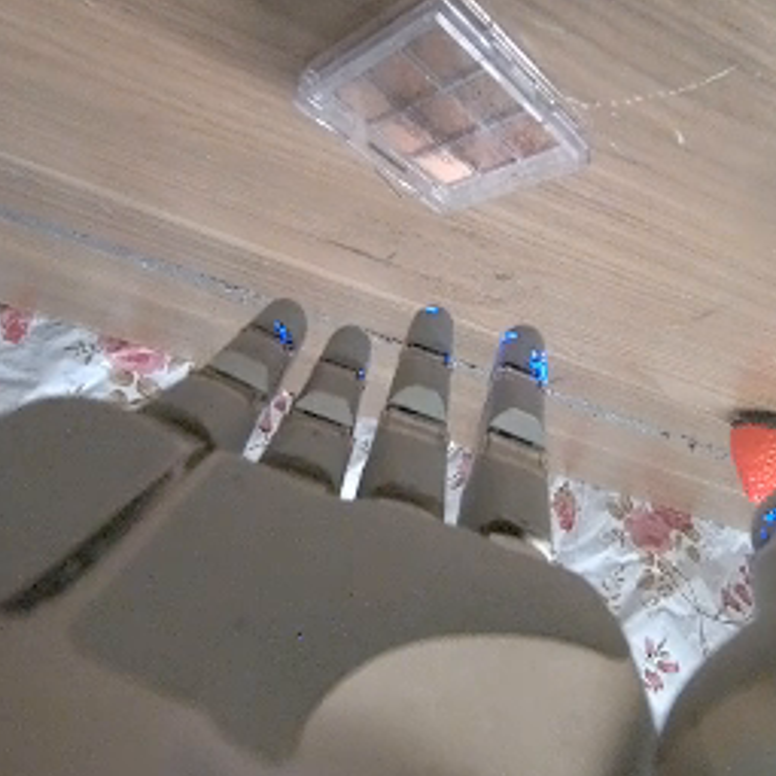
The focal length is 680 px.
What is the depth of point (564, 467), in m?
0.718
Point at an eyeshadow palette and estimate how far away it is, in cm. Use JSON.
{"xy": [427, 89], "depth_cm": 20.2}
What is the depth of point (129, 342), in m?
0.647
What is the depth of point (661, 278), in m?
0.299
